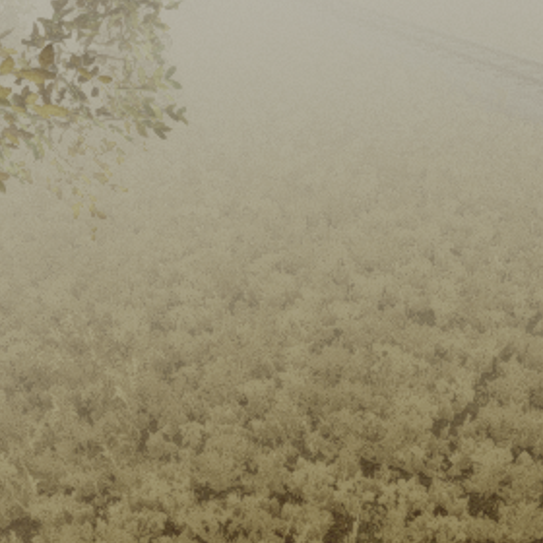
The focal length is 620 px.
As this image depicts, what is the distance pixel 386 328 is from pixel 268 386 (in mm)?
2218

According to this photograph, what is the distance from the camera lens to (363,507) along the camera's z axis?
24.2 ft

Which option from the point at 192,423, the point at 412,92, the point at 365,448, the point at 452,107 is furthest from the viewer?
the point at 412,92

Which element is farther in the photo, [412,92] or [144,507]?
[412,92]

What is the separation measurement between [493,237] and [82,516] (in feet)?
33.3

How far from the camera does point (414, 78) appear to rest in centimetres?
2468

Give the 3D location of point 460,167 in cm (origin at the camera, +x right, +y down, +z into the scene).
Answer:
(481, -254, 1584)

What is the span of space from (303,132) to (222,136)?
8.06 feet

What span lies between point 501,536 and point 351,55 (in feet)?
79.3

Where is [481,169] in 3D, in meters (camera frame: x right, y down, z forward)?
(5.58, -2.62, 16.48)

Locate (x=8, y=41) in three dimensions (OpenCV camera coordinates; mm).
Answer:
(-6923, -5970, 20378)

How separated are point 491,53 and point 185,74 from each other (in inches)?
471

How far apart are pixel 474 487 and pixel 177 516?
3.71 metres

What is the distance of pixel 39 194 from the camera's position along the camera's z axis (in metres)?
15.4

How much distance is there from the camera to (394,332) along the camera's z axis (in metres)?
10.2

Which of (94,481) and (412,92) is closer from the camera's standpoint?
(94,481)

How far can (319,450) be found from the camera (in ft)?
27.5

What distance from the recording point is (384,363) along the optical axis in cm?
943

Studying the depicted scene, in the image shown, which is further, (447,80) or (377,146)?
(447,80)

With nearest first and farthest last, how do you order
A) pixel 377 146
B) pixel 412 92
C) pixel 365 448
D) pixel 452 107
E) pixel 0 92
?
pixel 0 92, pixel 365 448, pixel 377 146, pixel 452 107, pixel 412 92

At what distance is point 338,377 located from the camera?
980 centimetres

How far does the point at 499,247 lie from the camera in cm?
1234
